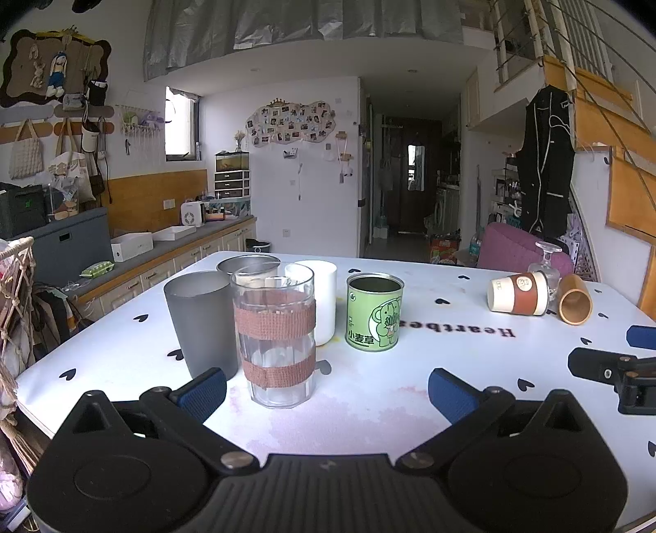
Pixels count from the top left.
A straight line from the spot at (396, 115) to the grey cup near (203, 324) would be 451 centimetres long.
The difference in camera distance, the spot at (94, 276) minus the grey cup near (203, 324), is 94 centimetres.
Of the spot at (380, 56) and the green tin near (375, 312), the lower depth value goes to the green tin near (375, 312).
The distance between the camera and the spot at (269, 47) comes out to 155 centimetres.
From the lens, the spot at (513, 209) is about 139 centimetres away.
